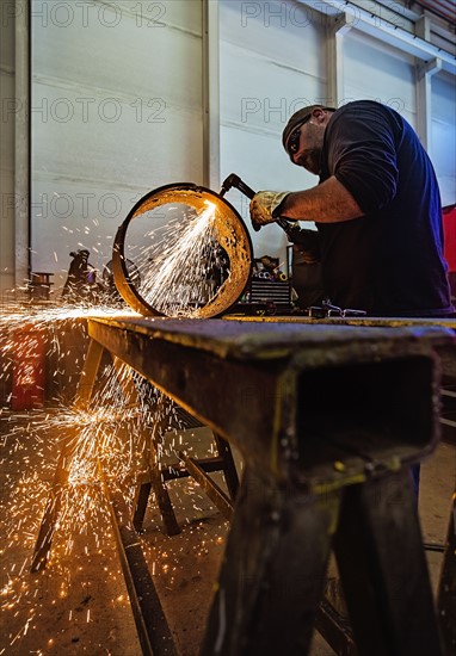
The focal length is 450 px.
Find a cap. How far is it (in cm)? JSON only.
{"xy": [300, 121], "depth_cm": 149.8}
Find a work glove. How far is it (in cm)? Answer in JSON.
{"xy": [266, 206], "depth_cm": 132.2}
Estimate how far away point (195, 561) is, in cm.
135.0
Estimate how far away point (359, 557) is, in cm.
55.6
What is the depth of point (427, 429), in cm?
54.4
